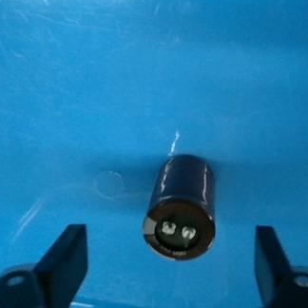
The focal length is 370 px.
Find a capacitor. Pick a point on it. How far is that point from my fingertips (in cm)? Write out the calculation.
Where the fingertips would meet: pixel (170, 253), depth ≈ 16.4 cm
Capacitor: pixel (180, 208), depth ≈ 15.0 cm
Forward = object depth − fingertip depth = 15.0 − 16.4 = -1.4 cm
Right of the fingertips ≈ 0.5 cm
Down from the fingertips ≈ -2.4 cm
Total distance = √(forward² + right² + down²) = √((-1.4)² + 0.5² + (-2.4)²) = 2.8 cm
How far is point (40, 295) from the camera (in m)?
0.102
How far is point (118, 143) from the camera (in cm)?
18.6
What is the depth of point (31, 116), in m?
0.183
